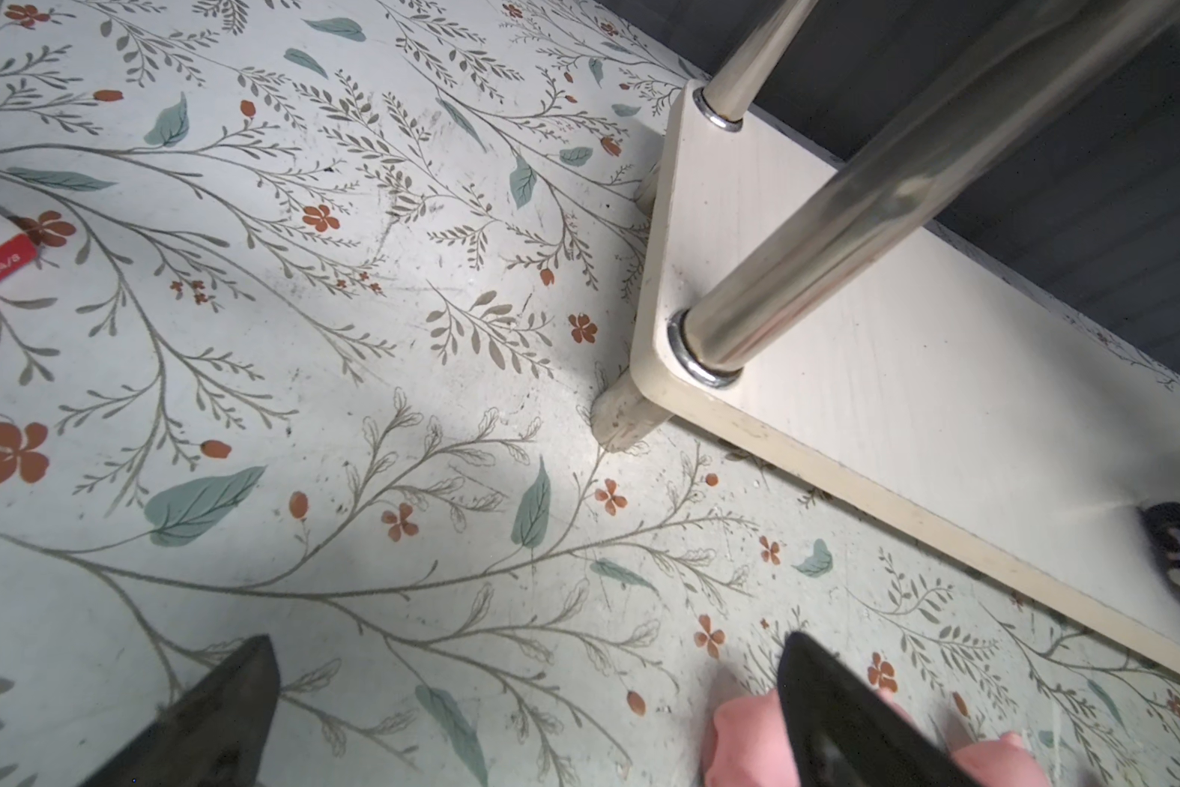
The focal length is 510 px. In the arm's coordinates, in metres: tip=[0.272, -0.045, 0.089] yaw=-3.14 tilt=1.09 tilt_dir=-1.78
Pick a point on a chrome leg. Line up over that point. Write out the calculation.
Chrome leg: pixel (858, 222)
Spot straight below the gripper: (428, 693)
Gap right in the picture ≈ 0.065 m
Gap up in the picture ≈ 0.085 m
Picture right, in the arm's axes = (cos(yaw), sin(yaw)) = (cos(-3.14), sin(-3.14)) = (-1.000, -0.002)
Picture up, in the arm's axes = (-sin(yaw), cos(yaw)) = (0.002, -1.000)
Move = gap right · picture right + gap up · picture up = 0.065 · (-1.000, -0.002) + 0.085 · (0.002, -1.000) = (-0.065, -0.085) m
Target = tip + move = (0.272, -0.045) + (-0.065, -0.085) = (0.207, -0.130) m
Distance to move = √((-0.065)² + (-0.085)²) = 0.107 m
Lined up already (within 0.02 m)? 0.107 ≥ 0.02, so no
